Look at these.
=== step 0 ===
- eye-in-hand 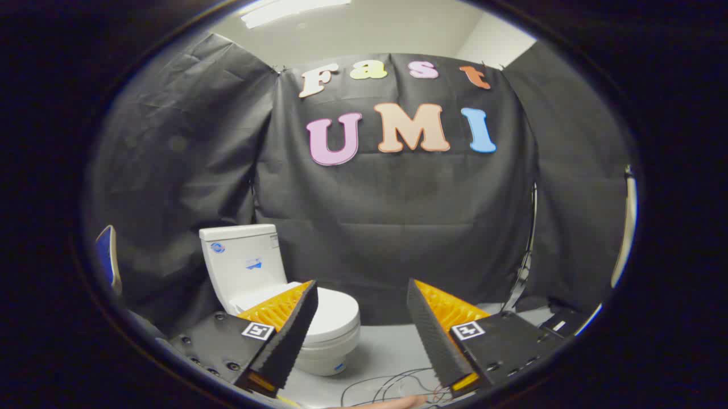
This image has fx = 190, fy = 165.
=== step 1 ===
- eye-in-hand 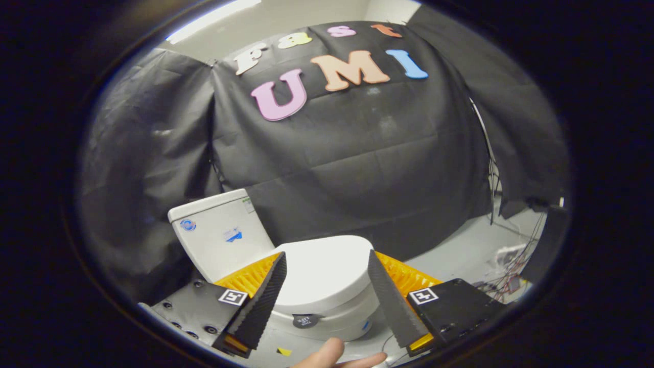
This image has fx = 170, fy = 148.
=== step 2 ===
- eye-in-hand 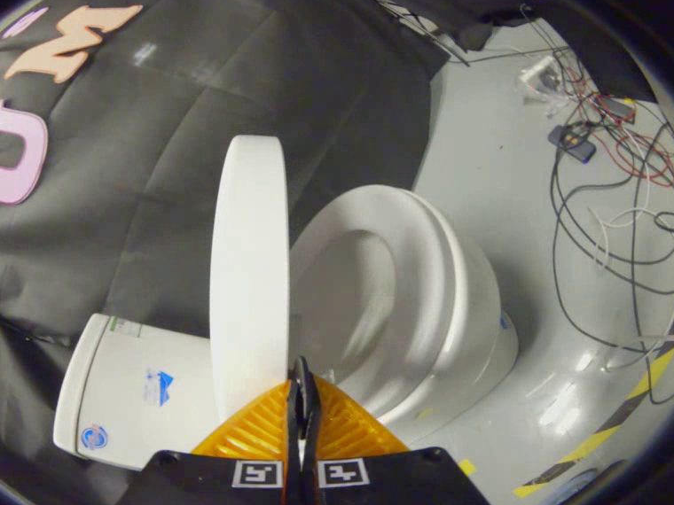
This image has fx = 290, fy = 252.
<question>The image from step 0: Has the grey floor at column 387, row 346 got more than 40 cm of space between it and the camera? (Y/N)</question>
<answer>Y</answer>
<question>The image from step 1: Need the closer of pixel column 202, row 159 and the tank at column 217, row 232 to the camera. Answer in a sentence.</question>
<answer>Looking at pixel column 202, row 159 and the tank at column 217, row 232, what sits nearer the lens is the tank at column 217, row 232.</answer>
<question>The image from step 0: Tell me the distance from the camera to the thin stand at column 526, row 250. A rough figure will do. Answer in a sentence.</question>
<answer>The camera sees the thin stand at column 526, row 250 at a depth of 71 cm.</answer>
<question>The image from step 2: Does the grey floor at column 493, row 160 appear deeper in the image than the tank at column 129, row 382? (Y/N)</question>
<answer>Y</answer>
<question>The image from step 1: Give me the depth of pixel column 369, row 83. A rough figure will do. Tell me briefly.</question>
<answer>Pixel column 369, row 83 is at a depth of 62 cm.</answer>
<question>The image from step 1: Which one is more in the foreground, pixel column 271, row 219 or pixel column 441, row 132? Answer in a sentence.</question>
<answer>Between pixel column 271, row 219 and pixel column 441, row 132, the one that comes first in depth is pixel column 441, row 132.</answer>
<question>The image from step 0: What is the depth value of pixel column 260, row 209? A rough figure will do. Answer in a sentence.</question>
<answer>Pixel column 260, row 209 appears at a camera distance of 94 cm.</answer>
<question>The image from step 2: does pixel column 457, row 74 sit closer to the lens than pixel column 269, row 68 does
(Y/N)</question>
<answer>N</answer>
